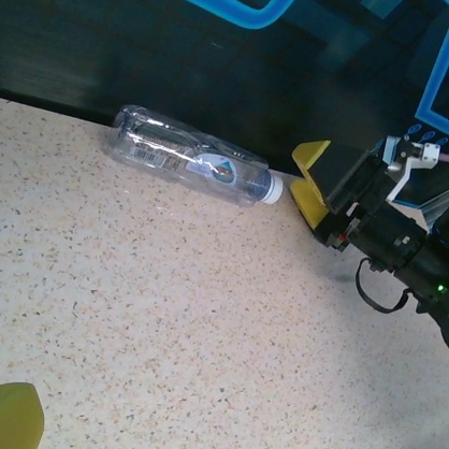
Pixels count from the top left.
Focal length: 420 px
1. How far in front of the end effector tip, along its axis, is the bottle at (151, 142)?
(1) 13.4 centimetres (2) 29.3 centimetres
(2) 29.3 centimetres
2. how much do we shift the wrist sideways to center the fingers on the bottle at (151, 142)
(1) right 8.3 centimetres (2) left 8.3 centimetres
(2) left 8.3 centimetres
